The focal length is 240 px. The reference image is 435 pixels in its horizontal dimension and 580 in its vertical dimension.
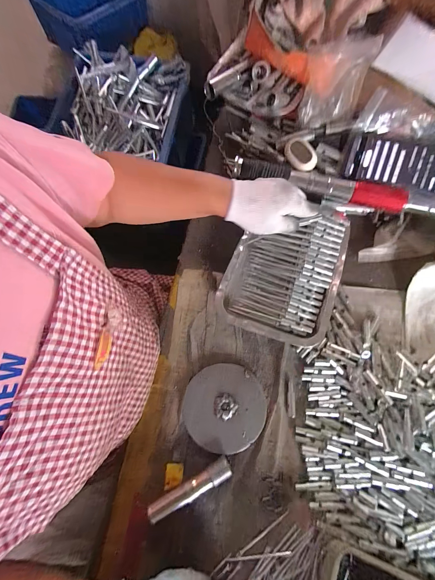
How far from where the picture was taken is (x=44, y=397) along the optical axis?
0.693 ft

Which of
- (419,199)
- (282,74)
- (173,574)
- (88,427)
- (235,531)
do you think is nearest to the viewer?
(88,427)

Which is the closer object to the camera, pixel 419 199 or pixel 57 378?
pixel 57 378

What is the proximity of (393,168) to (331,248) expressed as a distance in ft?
0.563

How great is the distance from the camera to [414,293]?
42.6 cm

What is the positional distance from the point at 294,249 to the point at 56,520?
0.815 meters

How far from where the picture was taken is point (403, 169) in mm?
416

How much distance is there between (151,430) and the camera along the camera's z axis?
37.5 centimetres

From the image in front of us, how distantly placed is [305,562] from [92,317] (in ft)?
1.421

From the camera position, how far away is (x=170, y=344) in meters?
0.406

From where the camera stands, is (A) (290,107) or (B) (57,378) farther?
(A) (290,107)

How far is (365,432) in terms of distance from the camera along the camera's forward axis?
1.197 feet

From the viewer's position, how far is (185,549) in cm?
34.3

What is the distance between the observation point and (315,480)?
0.359 metres

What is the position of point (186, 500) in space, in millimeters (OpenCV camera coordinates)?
(-42, 289, 335)

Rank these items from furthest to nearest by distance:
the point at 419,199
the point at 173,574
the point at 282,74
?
the point at 282,74
the point at 419,199
the point at 173,574

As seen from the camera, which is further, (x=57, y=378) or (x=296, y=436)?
(x=296, y=436)

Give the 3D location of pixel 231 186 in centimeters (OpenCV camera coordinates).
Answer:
(1.9, -13.4, 31.7)

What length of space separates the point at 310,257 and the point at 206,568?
474mm

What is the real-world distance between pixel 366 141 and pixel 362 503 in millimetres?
569

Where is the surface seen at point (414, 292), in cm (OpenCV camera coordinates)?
(34.5, 0.4, 42.6)

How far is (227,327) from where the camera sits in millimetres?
412

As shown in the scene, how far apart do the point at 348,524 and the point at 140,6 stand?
152.9 cm
